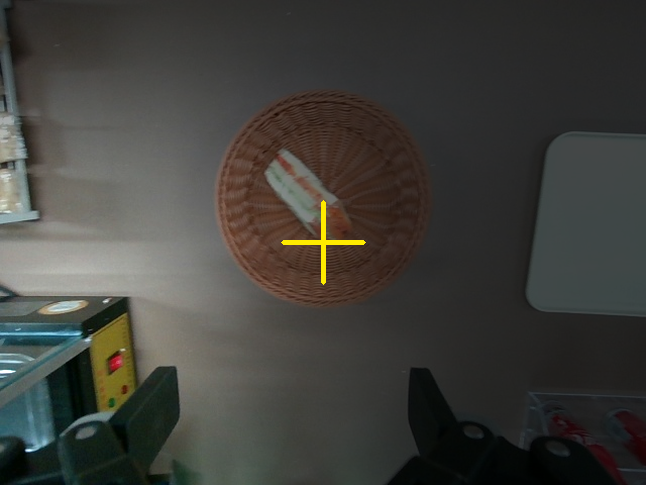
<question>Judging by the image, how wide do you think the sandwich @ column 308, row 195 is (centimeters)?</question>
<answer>5.0 cm</answer>
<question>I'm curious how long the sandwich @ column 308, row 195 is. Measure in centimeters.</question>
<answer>14.8 cm</answer>
